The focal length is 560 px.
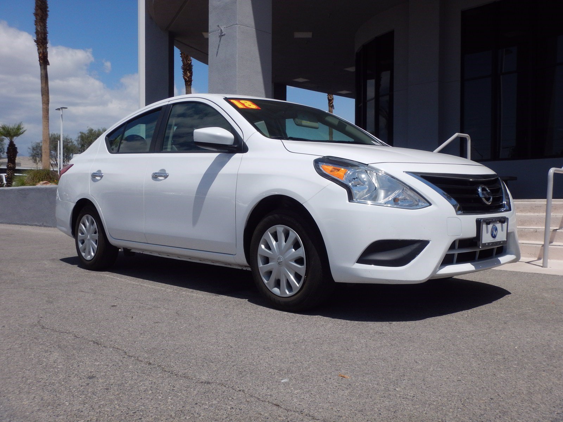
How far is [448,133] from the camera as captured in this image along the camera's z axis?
13375mm

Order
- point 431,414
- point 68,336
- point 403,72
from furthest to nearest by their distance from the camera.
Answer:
point 403,72, point 68,336, point 431,414

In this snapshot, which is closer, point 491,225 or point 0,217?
point 491,225

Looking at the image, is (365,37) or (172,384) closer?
(172,384)

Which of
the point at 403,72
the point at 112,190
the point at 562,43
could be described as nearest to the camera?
the point at 112,190

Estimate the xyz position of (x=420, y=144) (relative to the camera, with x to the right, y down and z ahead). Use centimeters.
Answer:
(336, -161, 1345)

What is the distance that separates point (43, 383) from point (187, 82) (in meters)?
25.7

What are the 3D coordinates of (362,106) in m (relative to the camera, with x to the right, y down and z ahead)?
(2.41, -3.11, 16.45)

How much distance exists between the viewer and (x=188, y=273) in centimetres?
582

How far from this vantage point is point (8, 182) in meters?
22.7

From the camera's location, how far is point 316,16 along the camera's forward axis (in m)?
15.1

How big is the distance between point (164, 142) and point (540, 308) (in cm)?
349

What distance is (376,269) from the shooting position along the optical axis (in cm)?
361

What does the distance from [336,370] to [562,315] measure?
6.63 feet

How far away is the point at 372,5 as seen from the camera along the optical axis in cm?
1417

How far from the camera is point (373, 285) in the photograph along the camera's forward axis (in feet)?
16.9

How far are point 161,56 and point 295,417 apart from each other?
14326 millimetres

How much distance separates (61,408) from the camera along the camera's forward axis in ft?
7.80

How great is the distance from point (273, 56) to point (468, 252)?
694 inches

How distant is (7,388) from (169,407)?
85cm

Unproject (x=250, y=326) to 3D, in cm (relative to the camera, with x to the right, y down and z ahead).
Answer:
(-21, 76, 366)

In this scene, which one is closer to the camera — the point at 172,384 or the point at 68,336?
the point at 172,384

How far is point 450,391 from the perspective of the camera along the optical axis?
2547 mm
